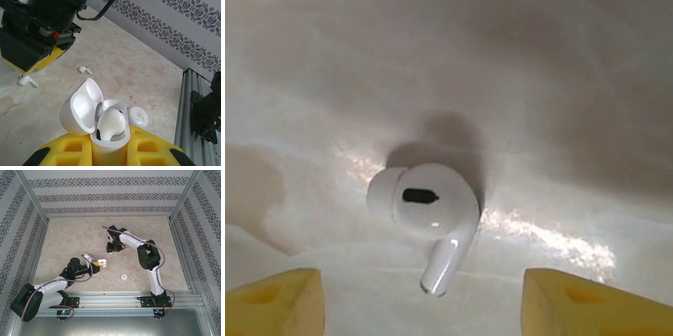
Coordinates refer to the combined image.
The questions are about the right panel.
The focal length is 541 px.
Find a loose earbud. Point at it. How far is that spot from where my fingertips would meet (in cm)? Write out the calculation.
Where the fingertips would meet: at (423, 294), depth ≈ 9.3 cm
Loose earbud: at (424, 213), depth ≈ 10.6 cm
Forward = object depth - fingertip depth = 10.6 - 9.3 = 1.3 cm
Right of the fingertips ≈ 0.0 cm
Down from the fingertips ≈ -1.1 cm
Distance = sqrt(forward^2 + right^2 + down^2) = sqrt(1.3^2 + 0.0^2 + (-1.1)^2) = 1.7 cm
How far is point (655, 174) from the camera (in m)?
0.103
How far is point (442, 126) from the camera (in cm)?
11.2
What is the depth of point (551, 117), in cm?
10.5
